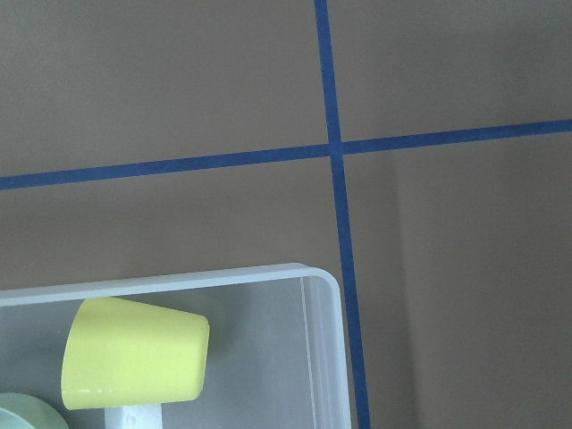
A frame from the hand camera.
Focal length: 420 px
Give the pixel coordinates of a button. not found
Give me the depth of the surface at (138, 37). 32 centimeters
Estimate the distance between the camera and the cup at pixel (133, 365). 27 centimeters
